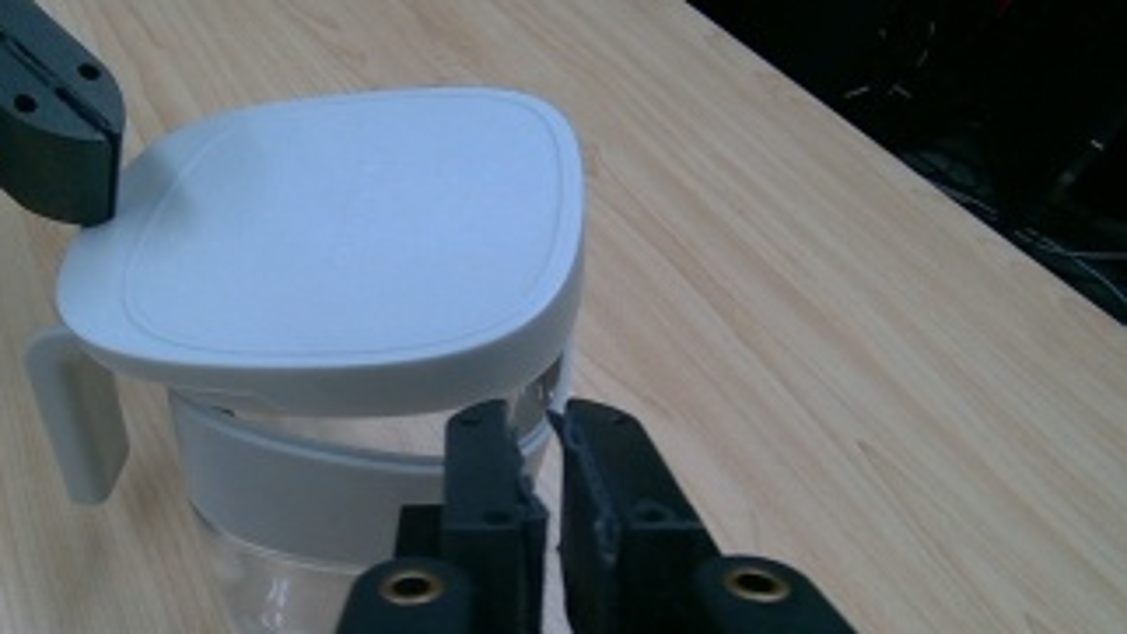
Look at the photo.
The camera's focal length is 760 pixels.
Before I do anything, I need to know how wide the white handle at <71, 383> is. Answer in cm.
1.6

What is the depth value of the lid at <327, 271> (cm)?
12.7

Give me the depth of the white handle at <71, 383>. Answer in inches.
6.2

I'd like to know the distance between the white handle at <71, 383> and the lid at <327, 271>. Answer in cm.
6.8

